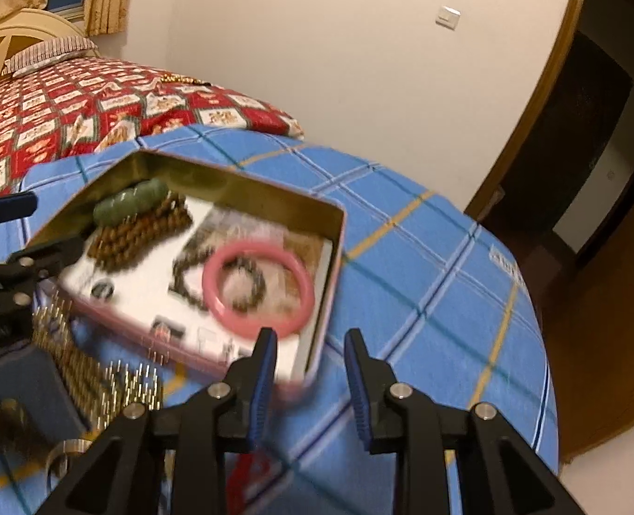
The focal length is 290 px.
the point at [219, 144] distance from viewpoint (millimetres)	303
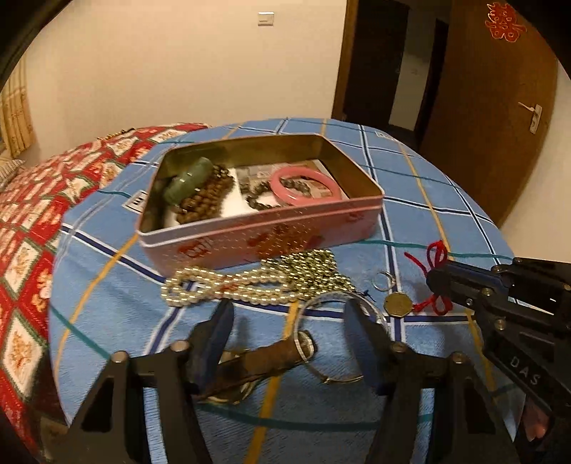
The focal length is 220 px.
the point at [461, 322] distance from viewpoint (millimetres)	132
